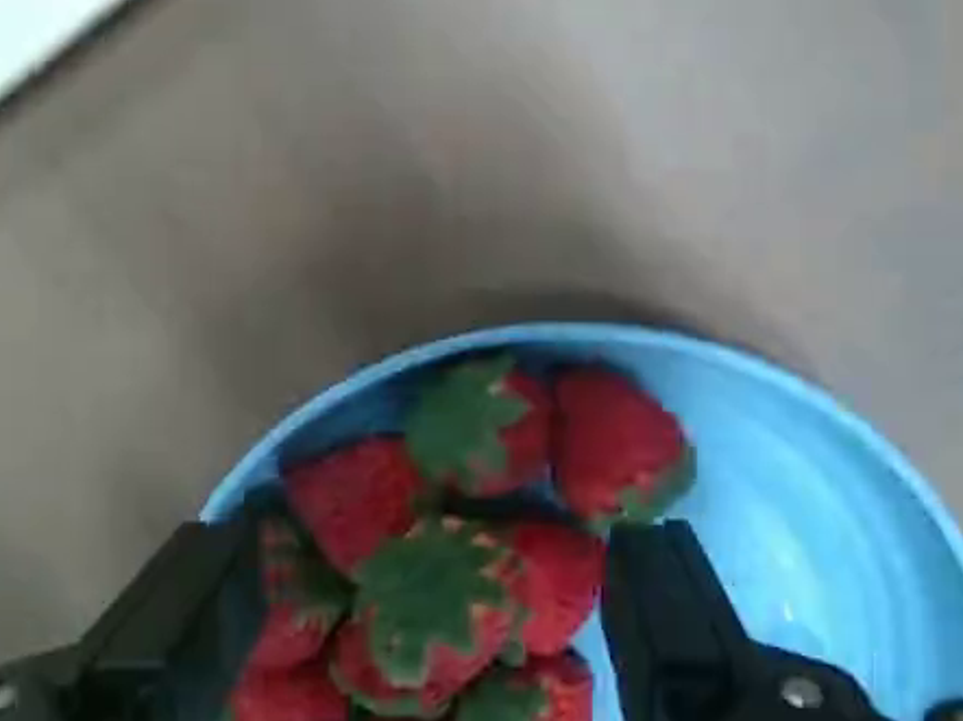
1. Camera distance of the dark red strawberry @ 354,495?
~182 mm
2. For a 10 mm opening, is the dark red strawberry @ 354,495 narrow enough? Reply YES or NO.
NO
